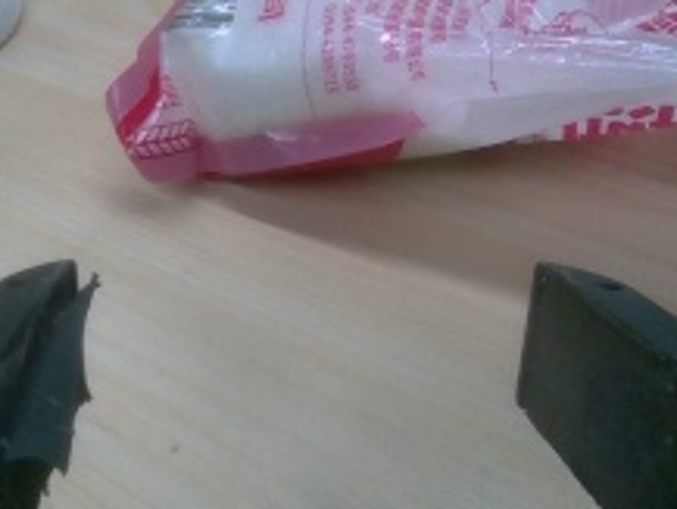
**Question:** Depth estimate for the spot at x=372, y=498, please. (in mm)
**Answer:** 144mm

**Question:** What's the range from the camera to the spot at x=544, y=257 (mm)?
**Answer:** 186mm

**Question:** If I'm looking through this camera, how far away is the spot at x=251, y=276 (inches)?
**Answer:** 7.1in

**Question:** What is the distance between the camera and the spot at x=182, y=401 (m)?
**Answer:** 0.156m

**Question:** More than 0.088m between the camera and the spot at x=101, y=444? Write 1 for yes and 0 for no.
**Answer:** 1

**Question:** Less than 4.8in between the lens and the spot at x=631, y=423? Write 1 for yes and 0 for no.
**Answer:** 1

